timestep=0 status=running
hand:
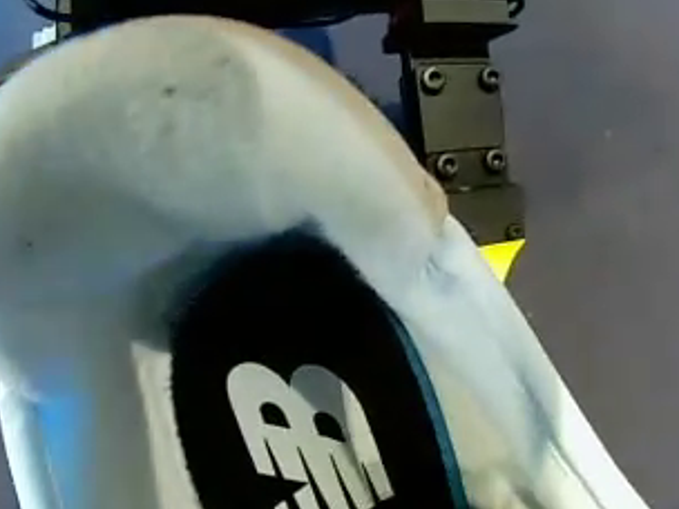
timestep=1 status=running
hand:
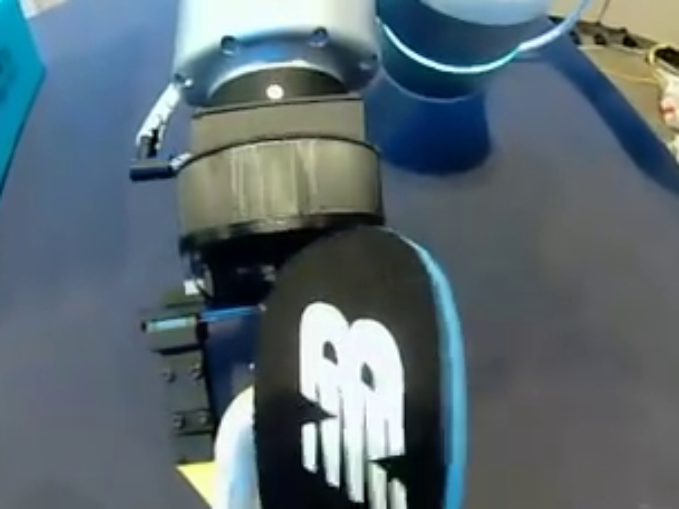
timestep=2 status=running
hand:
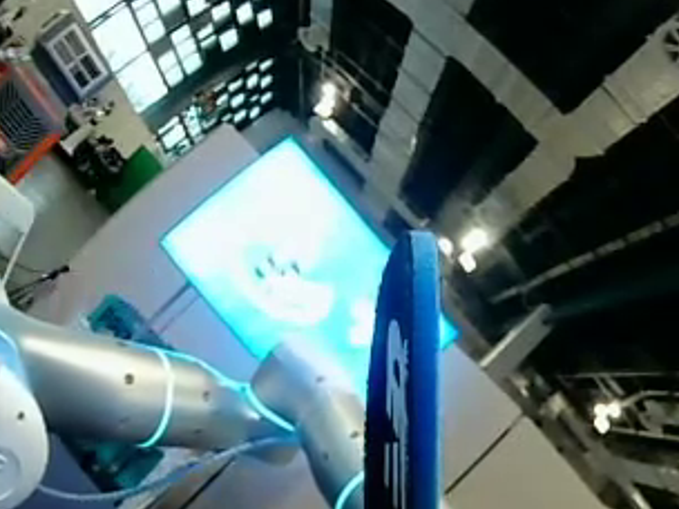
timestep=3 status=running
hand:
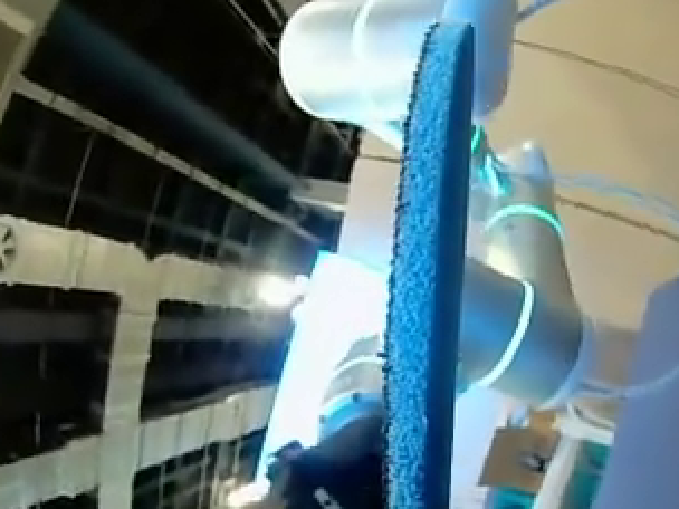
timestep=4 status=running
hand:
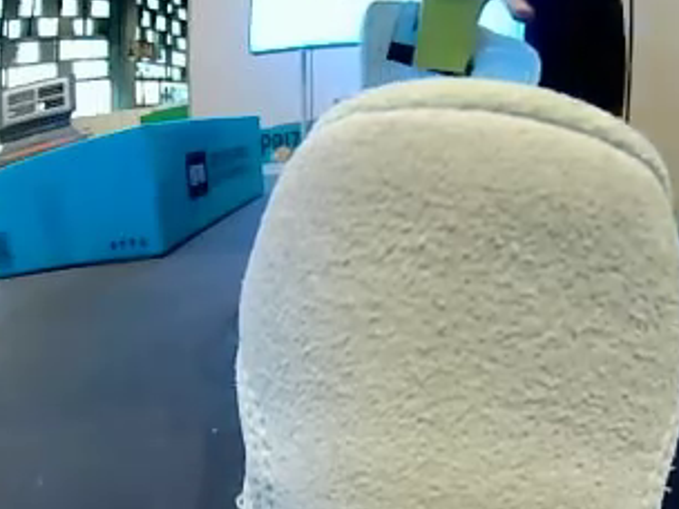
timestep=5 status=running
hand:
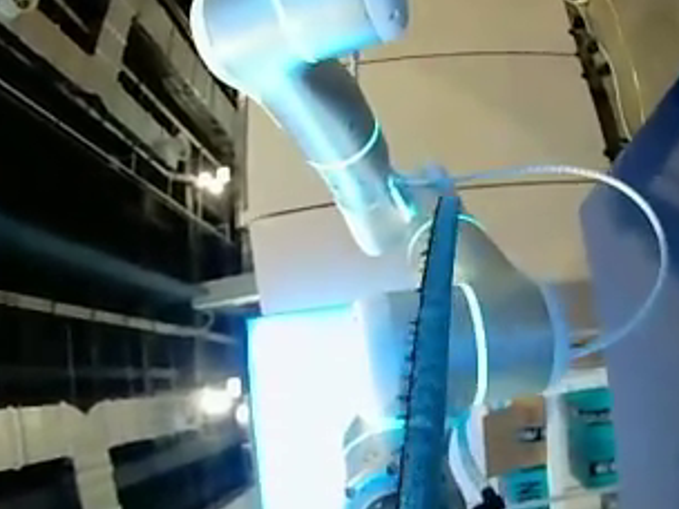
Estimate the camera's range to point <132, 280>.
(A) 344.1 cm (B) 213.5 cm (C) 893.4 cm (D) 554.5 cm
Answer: (D)
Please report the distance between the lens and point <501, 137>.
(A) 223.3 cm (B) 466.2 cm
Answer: (A)
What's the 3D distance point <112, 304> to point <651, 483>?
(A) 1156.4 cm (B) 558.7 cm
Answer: (B)
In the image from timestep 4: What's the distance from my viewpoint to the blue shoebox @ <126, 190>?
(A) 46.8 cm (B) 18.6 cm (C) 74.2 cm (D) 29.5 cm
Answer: (A)
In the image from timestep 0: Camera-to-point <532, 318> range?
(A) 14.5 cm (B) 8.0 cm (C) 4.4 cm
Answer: (A)
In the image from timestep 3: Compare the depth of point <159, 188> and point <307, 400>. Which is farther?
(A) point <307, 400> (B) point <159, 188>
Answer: (B)
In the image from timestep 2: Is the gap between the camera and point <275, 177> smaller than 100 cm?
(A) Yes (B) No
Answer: (B)
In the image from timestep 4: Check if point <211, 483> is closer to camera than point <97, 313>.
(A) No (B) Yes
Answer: (B)
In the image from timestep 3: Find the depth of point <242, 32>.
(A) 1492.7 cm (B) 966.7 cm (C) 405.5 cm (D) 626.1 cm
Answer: (D)
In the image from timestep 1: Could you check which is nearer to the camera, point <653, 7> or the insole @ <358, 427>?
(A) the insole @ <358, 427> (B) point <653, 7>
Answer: (A)
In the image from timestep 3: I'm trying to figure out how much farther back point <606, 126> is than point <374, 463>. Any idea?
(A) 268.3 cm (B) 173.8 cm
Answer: (B)
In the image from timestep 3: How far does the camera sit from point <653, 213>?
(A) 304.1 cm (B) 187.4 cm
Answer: (B)
